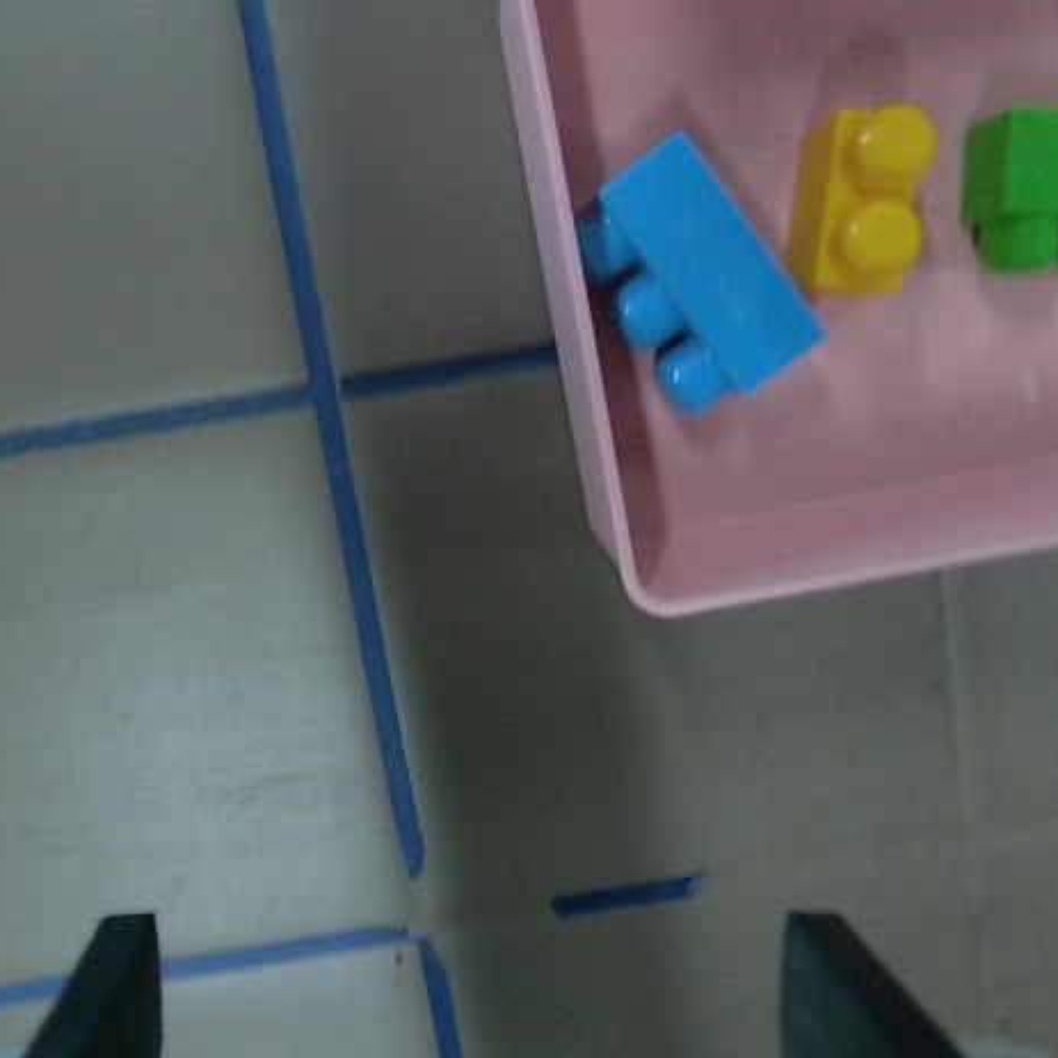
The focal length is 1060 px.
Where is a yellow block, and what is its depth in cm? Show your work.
Pixel: (864, 161)
Edge pixels: (848, 292), (875, 111)
Span in the image = √((875 - 848)² + (292 - 111)²) = 183 px
True span ≈ 6.3 cm
Distance from the camera = focal length · true span / span in the image = 1060 · 6.3 / 183 = 36.5 cm
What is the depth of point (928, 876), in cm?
45.7
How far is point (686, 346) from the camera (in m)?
0.400
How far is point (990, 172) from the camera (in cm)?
39.5
